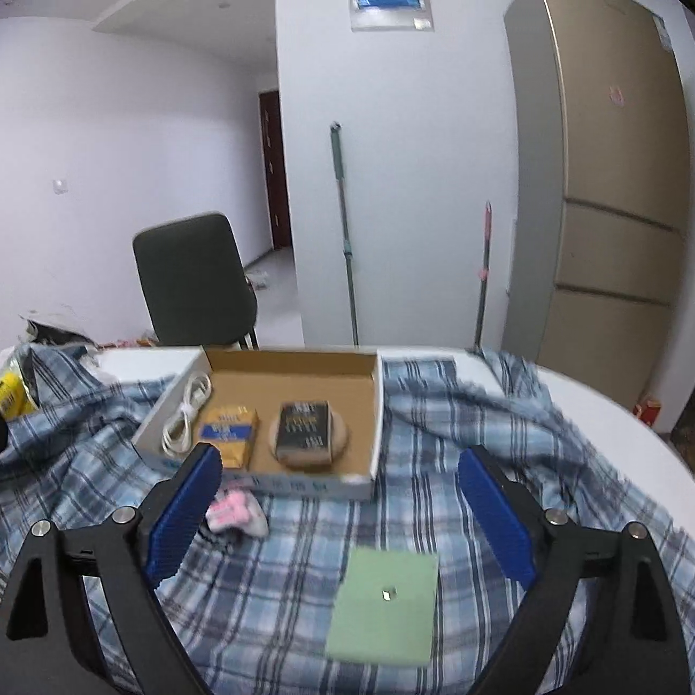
To grasp the black tissue pack at 305,431, what opening width is needed (inches)? Leave out the unit.
1.9
Based on this photo, what's the distance between the dark chair at 194,278 and the yellow-blue pack at 229,433 (inches)? Leave out the unit.
34.8
dist the blue plaid cloth at 435,428 to the black tissue pack at 305,431 (inches)? Leave out the unit.
5.3
Quick one: depth of the dark chair (inches)? Leave out the unit.
40.9
The green card and the black tissue pack at 305,431: which of them is farther from the lens?
black tissue pack
